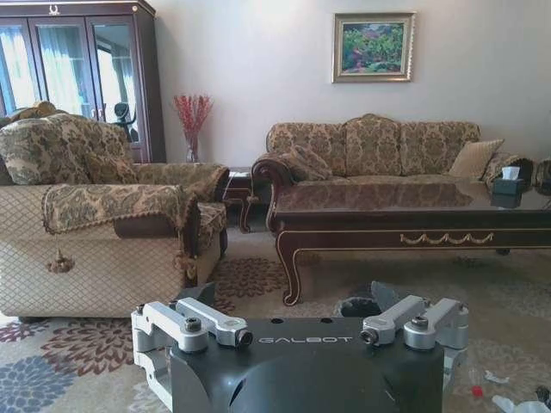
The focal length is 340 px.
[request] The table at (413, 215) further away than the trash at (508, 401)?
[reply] Yes.
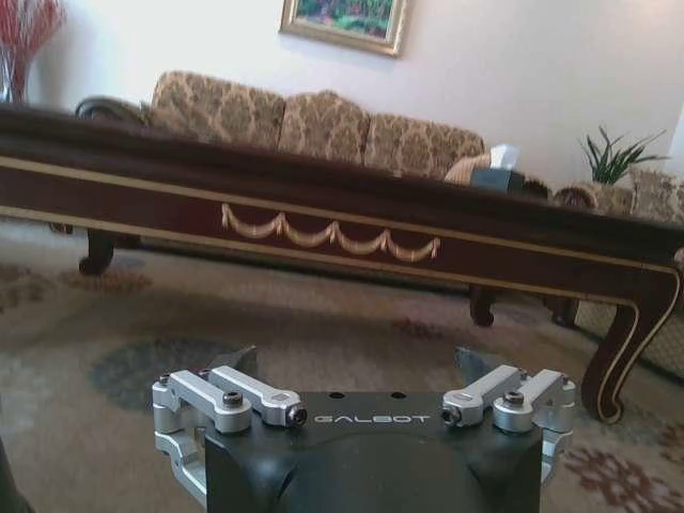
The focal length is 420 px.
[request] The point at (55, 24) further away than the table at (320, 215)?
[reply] Yes.
